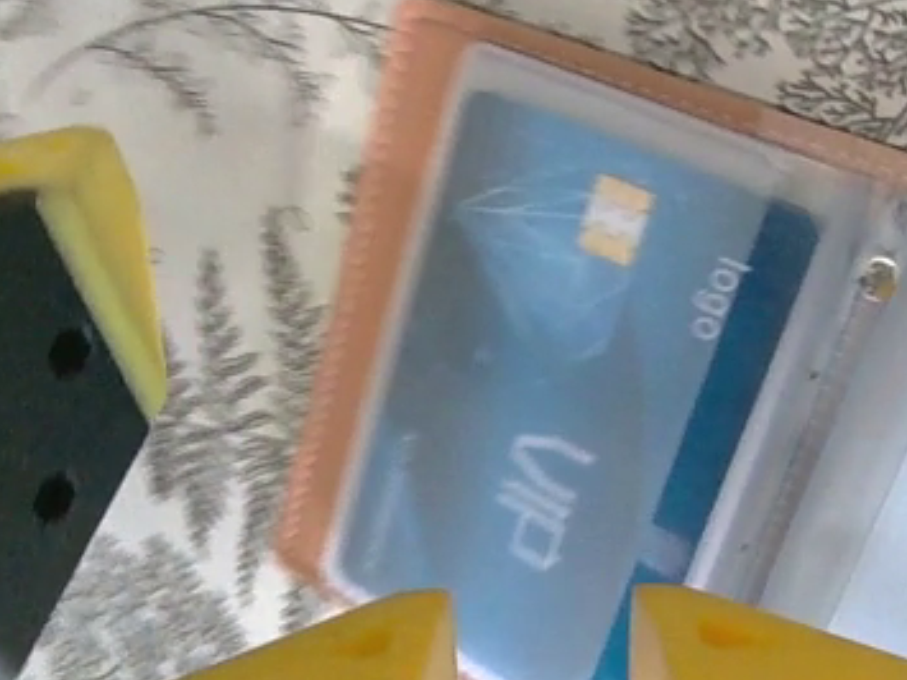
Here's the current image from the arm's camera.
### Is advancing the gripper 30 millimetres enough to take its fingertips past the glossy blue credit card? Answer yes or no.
no

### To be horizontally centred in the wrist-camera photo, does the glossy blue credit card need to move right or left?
left

